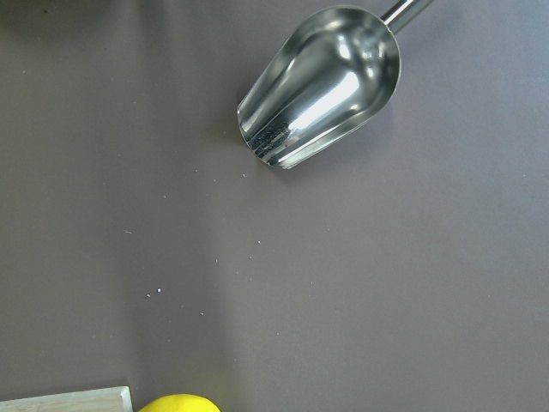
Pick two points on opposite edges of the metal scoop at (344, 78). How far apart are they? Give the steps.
Real size ≈ 9.7 cm
Edges: (290, 36), (382, 108)
Size in the image = √((382 − 290)² + (108 − 36)²) = 117 px
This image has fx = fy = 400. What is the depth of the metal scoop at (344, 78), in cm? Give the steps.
Depth = focal length × real size ÷ size in the image = 400 × 9.7 ÷ 117 = 33.2 cm
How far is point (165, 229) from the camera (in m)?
0.367
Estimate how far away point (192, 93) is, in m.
0.364
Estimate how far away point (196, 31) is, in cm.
36.3
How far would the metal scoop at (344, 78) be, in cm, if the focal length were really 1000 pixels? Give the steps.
Depth = focal length × real size ÷ size in the image = 1000 × 9.7 ÷ 117 = 82.9 cm
